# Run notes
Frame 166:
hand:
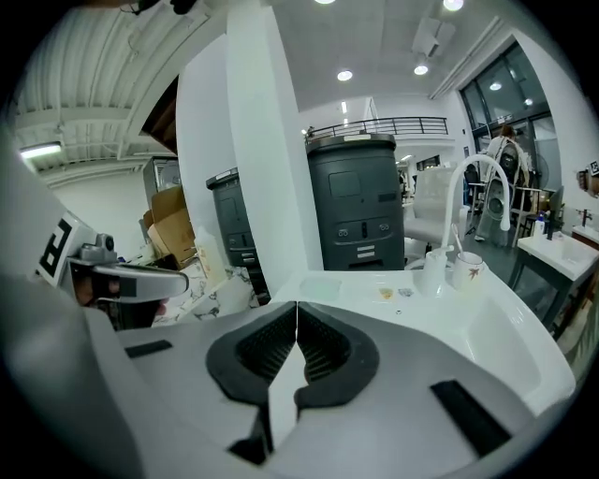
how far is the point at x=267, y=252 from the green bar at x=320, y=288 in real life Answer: 24.9 cm
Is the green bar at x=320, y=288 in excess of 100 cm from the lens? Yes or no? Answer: no
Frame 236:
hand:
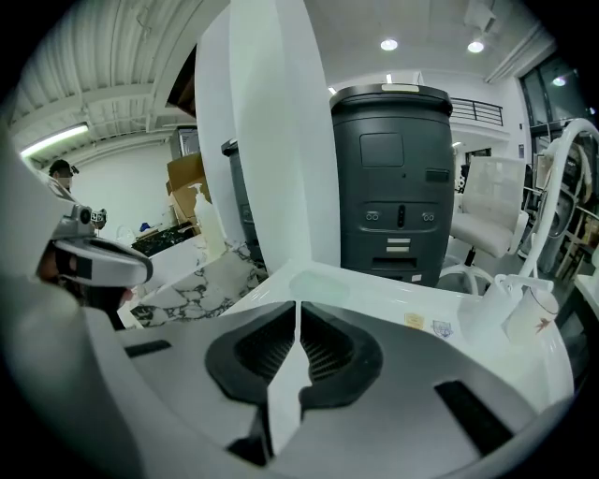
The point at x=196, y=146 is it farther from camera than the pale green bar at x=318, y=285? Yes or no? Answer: yes
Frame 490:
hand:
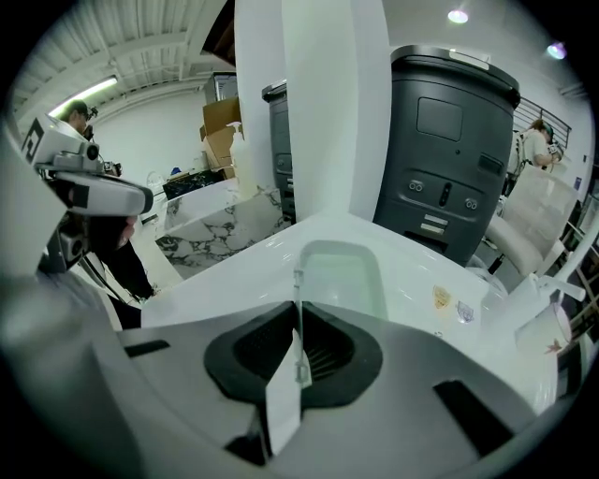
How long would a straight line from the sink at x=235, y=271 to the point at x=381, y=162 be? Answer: 50.4 cm
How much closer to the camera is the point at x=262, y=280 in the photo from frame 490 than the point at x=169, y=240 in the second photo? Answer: 67.7 cm
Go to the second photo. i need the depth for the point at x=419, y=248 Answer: 50.1 cm
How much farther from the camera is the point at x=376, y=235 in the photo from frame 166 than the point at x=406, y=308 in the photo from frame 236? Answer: 51.1 cm
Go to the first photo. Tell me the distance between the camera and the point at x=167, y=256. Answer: 94.2 cm
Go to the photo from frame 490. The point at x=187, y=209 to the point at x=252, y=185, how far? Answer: 43.2 cm
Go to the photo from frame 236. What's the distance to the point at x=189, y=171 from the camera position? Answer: 94.6 cm
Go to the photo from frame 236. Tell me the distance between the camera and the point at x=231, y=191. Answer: 113.0 cm
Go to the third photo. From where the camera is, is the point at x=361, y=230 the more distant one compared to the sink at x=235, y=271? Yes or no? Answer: yes
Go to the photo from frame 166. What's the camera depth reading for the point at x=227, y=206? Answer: 95.0 cm
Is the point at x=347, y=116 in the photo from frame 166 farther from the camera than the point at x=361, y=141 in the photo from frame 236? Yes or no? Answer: yes
